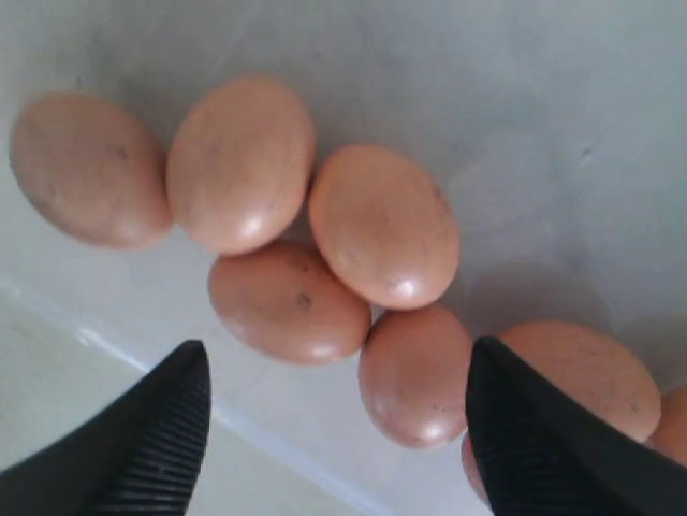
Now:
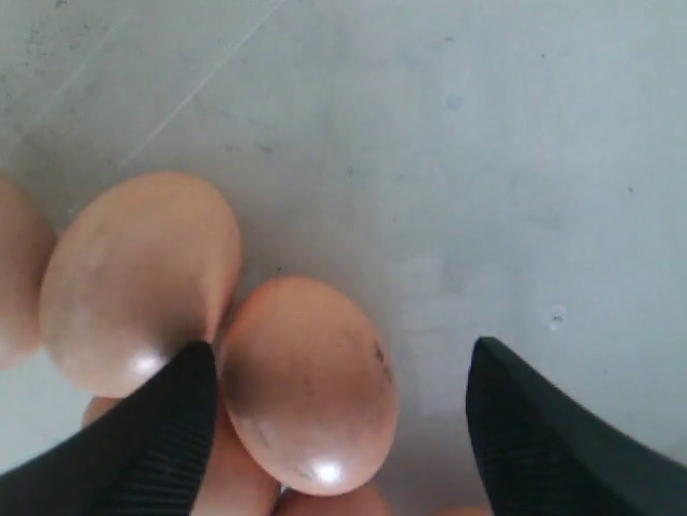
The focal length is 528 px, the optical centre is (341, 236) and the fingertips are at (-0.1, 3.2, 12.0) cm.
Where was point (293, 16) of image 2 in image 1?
out of view
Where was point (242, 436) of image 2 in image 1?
[336, 269]
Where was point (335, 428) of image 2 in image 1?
[410, 243]
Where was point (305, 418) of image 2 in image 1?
[385, 238]
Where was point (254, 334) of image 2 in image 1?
[335, 187]
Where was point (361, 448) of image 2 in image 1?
[434, 257]
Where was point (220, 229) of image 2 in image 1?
[295, 116]
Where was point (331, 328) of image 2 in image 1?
[395, 175]
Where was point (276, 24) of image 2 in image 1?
out of view
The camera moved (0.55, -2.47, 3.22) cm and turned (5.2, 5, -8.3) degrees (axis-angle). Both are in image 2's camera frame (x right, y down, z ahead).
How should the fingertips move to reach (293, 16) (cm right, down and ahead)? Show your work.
Same point in image 1: out of view, so can't triangulate
Depth ~ 13.5 cm
Right of the camera = (x - centre x) * depth / focal length = (293 - 341) * 13.5 / 528 = -1.2 cm
Down from the camera = (y - centre y) * depth / focal length = (16 - 236) * 13.5 / 528 = -5.6 cm
Offset = (right, down, depth) - fingertips = (-1.2, -5.6, 13.5) - (-0.1, 3.2, 12.0) = (-1.1, -8.8, 1.5) cm
Between the fingers? no
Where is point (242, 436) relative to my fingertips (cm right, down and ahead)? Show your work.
Same point in image 1: (336, 269)
Lens distortion: small
Without the rotation = (336, 269) rotated by (-5.2, -5, 8.3) degrees = (281, 313)
Parallax in y = 313 - 436 = -123 px
Pixels from centre = 313 - 236 = 77 px
Depth = (focal length * move down - pixels from centre * move ahead) / parallax = (528 * (-2.47) - 77 * 3.22) / (-123) = (-1304.16 - 247.94) / (-123) = -1552.1 / (-123) = 12.6 cm
Right of the camera = (x - centre x) * depth / focal length = (242 - 341) * 12.6 / 528 = -2.4 cm
Down from the camera = (y - centre y) * depth / focal length = (436 - 236) * 12.6 / 528 = 4.8 cm
Offset = (right, down, depth) - fingertips = (-2.4, 4.8, 12.6) - (-0.1, 3.2, 12.0) = (-2.3, 1.6, 0.6) cm
Between the fingers? maybe
